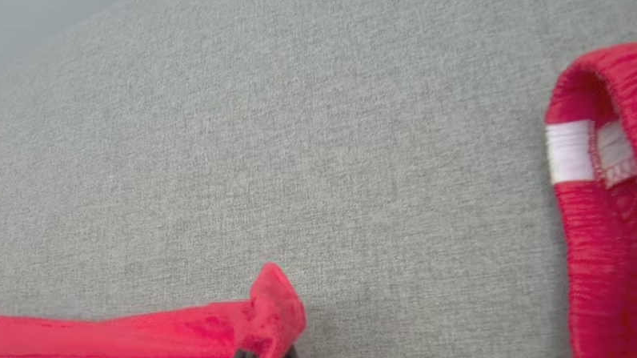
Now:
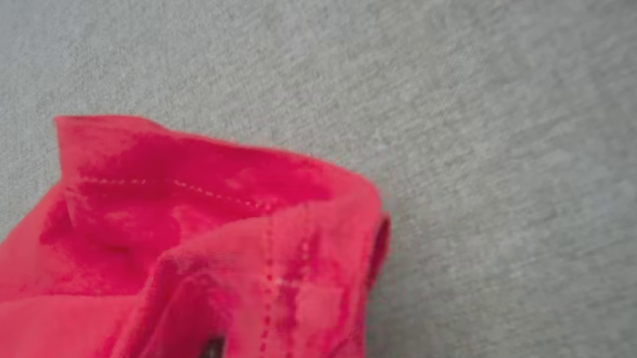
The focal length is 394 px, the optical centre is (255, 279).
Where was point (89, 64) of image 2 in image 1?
[167, 244]
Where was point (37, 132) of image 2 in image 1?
[109, 278]
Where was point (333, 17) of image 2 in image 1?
[369, 351]
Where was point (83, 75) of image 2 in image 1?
[160, 252]
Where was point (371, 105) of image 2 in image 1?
out of view
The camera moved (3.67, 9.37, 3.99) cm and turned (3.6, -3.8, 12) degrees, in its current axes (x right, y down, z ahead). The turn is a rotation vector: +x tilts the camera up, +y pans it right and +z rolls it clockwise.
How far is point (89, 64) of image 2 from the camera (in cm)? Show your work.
Match in image 1: (167, 244)
Lens distortion: small
With the camera's turn undone = (167, 244) rotated by (-3.6, 3.8, -12) degrees = (191, 285)
Shift in y = 285 - 64 = 221 px
Pixels from centre = 285 - 279 = 6 px
Depth = (focal length × move down - pixels from centre × move ahead) / shift = (394 × 9.37 - 6 × 3.99) / 221 = (3691.78 - 23.94) / 221 = 3667.84 / 221 = 16.6 cm
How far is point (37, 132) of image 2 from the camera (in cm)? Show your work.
Match in image 1: (109, 278)
Lens distortion: small
With the camera's turn undone = (109, 278) rotated by (-3.6, 3.8, -12) degrees = (143, 330)
Shift in y = 330 - 132 = 198 px
Pixels from centre = 330 - 279 = 51 px
Depth = (focal length × move down - pixels from centre × move ahead) / shift = (394 × 9.37 - 51 × 3.99) / 198 = (3691.78 - 203.49) / 198 = 3488.29 / 198 = 17.6 cm
